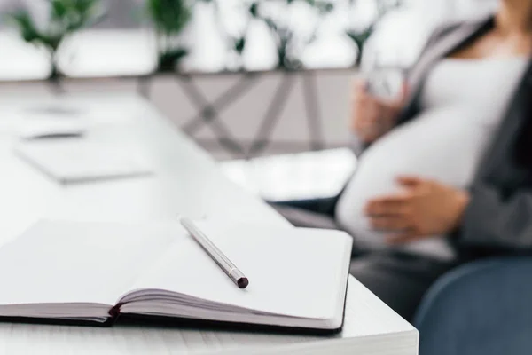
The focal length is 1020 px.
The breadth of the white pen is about 8 mm.
